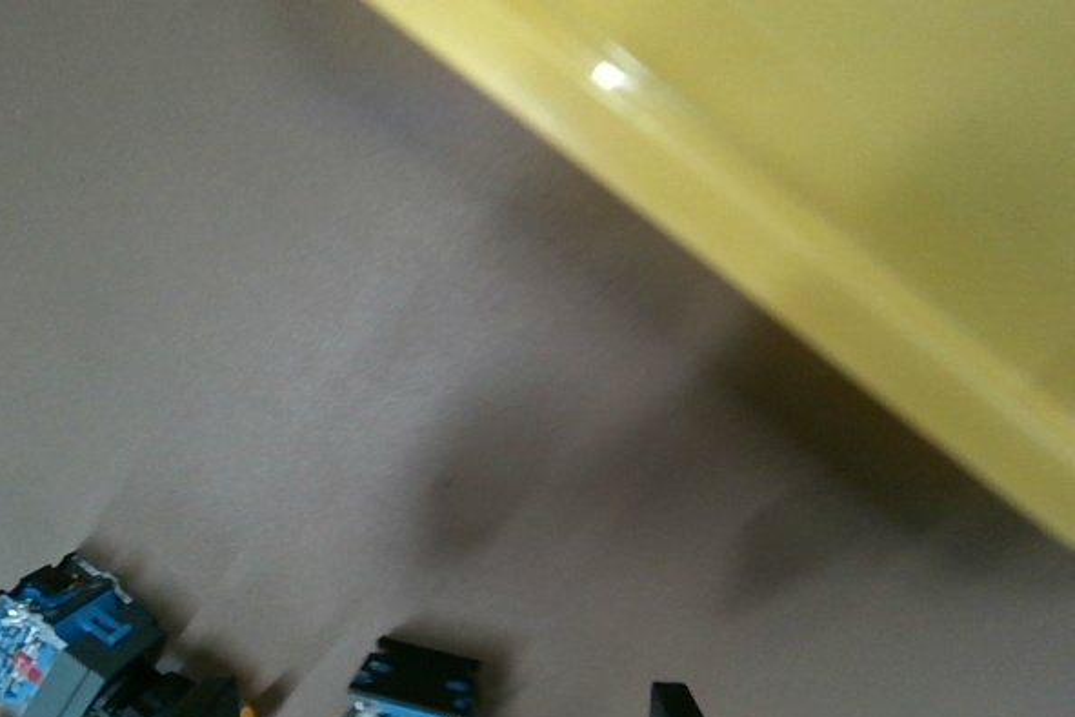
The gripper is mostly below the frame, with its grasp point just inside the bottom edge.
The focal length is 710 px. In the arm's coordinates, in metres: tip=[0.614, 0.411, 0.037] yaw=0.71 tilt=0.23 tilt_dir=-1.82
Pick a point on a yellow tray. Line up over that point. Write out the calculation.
Yellow tray: pixel (863, 159)
Spot straight below the gripper: (486, 610)
Error right in the picture ≈ 0.089 m
Error up in the picture ≈ 0.120 m
Picture right, in the arm's axes = (cos(yaw), sin(yaw)) = (cos(0.71), sin(0.71)) = (0.758, 0.652)
Picture up, in the arm's axes = (-sin(yaw), cos(yaw)) = (-0.652, 0.758)
Move = error right × picture right + error up × picture up = 0.089 × (0.758, 0.652) + 0.120 × (-0.652, 0.758) = (-0.011, 0.149) m
New position = tip + move = (0.614, 0.411) + (-0.011, 0.149) = (0.603, 0.560) m
Length of the move = √((-0.011)² + 0.149²) = 0.149 m
Lined up before the move (within 0.02 m)? 0.149 ≥ 0.02, so no
